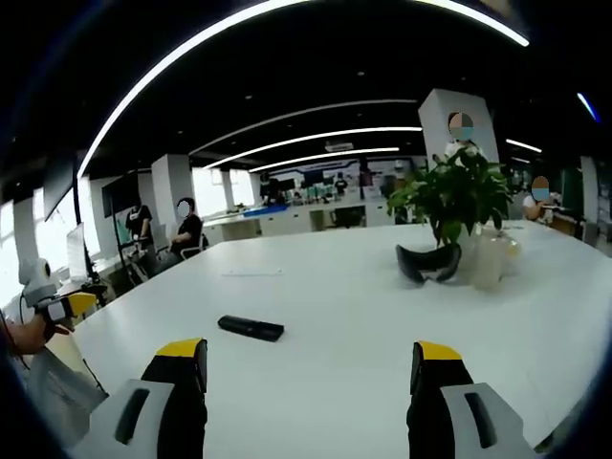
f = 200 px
Of the potted green plant and point (x=264, y=166), which lies nearer to the camera?

The potted green plant

I need to know which of point (x=251, y=164) and point (x=159, y=233) is farther from the camera.

Point (x=251, y=164)

